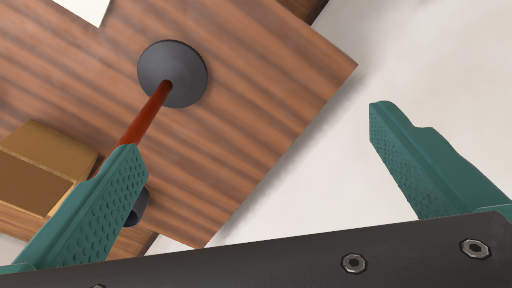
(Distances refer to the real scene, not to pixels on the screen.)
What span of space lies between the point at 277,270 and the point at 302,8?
4.497 ft

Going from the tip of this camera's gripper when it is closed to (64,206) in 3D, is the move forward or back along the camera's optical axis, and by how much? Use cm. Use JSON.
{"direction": "back", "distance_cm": 3.8}

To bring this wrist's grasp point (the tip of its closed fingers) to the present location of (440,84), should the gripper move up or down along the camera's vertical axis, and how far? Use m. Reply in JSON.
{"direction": "up", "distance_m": 0.088}

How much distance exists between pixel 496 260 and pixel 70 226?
0.114 meters

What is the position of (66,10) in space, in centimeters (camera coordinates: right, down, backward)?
(-33.6, -23.7, -55.9)

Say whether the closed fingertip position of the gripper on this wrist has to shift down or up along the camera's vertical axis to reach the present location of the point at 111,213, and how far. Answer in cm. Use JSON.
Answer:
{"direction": "down", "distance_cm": 2.9}

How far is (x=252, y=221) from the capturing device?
0.802 meters

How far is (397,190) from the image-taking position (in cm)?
44.0

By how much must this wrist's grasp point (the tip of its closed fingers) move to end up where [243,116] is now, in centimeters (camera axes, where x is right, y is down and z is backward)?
(-2.5, -5.7, -51.6)

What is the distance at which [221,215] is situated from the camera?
2.652ft

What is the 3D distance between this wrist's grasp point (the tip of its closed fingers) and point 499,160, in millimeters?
322

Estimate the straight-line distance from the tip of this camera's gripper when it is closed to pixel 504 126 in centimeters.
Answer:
34.4

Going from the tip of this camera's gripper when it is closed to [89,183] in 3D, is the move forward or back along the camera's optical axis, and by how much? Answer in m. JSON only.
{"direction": "back", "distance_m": 0.028}

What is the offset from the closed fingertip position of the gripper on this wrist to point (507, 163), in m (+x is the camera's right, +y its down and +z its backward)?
(0.265, 0.022, -0.177)

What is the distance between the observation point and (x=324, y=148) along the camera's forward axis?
67.3cm

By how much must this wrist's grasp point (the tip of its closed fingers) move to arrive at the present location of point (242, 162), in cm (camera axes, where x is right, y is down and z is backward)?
(-2.9, 4.4, -57.5)

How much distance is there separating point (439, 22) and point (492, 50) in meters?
0.155

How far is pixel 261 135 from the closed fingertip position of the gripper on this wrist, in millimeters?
541

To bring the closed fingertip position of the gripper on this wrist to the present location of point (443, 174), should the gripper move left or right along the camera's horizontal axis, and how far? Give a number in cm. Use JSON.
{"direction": "right", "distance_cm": 5.6}

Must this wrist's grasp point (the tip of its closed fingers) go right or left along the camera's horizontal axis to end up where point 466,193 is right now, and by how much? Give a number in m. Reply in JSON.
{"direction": "right", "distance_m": 0.057}
